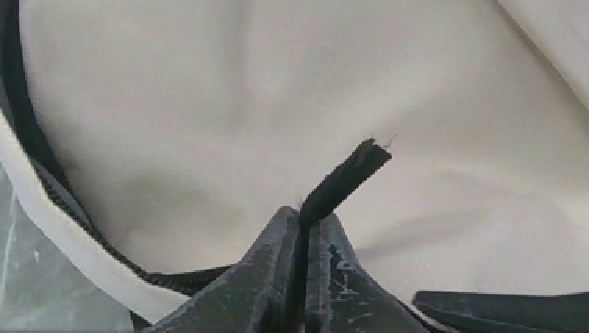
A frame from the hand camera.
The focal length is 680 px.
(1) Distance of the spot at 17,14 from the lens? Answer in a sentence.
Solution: Measured from the camera, the spot at 17,14 is 19.5 centimeters away.
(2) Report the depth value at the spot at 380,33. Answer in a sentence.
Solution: The camera is separated from the spot at 380,33 by 24.1 centimeters.
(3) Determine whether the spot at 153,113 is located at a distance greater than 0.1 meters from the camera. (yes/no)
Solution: yes
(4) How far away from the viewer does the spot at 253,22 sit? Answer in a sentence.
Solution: Relative to the camera, the spot at 253,22 sits at a depth of 23.3 centimeters.
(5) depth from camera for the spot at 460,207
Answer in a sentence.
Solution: Along the camera's viewing axis, the spot at 460,207 is 25.0 centimeters out.
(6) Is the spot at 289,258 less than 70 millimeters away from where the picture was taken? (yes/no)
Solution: no
